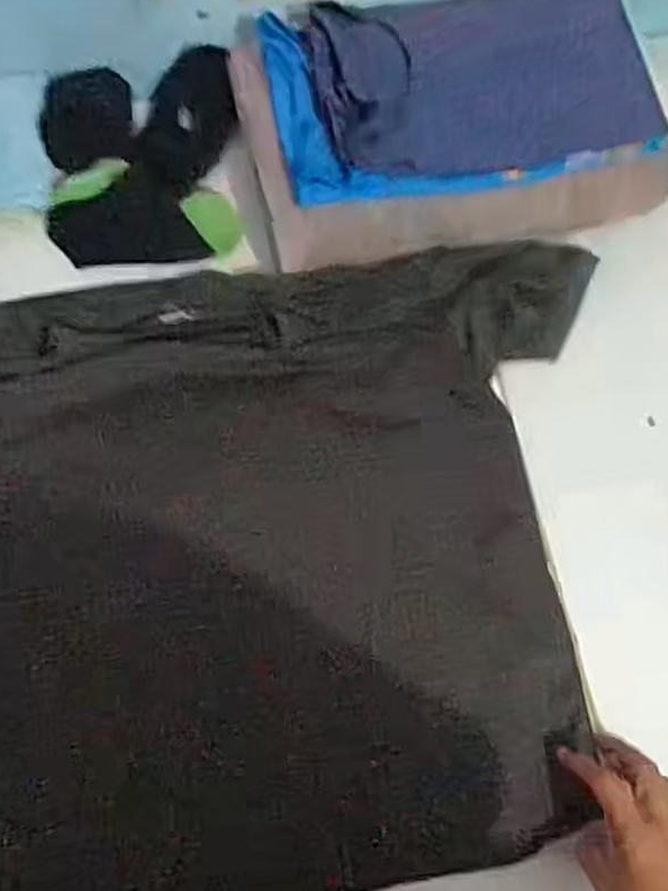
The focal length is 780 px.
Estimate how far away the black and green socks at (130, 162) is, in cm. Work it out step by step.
Endpoints: (189, 47), (189, 264)
Real size: about 19.4 cm
Size in the image = 264 - 47 = 217 px
Distance = focal length * real size / size in the image = 780 * 19.4 / 217 = 69.7 cm
